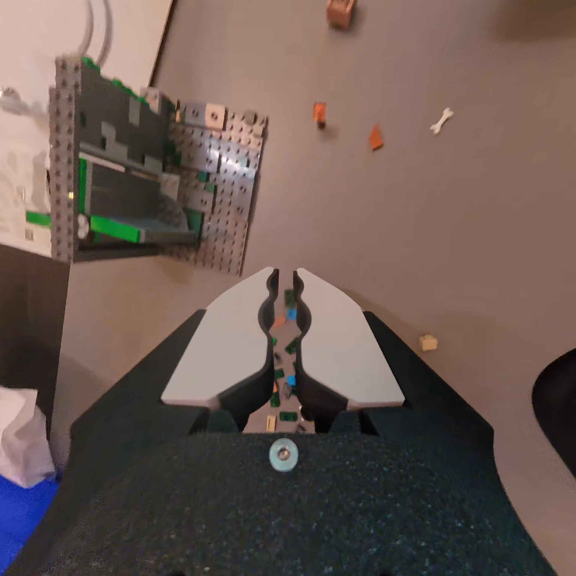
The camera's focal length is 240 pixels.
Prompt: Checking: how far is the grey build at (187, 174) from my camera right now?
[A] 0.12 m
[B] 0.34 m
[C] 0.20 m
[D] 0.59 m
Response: C

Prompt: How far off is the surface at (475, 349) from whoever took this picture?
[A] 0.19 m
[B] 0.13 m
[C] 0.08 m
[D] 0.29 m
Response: A

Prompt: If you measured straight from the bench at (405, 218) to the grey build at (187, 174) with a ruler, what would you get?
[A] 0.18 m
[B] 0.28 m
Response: A

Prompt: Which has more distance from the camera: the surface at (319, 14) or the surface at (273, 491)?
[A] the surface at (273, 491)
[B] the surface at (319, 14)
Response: B

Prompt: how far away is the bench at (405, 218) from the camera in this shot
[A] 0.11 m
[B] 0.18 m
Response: B

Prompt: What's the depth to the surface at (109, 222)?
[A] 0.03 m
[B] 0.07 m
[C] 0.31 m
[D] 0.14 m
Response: D

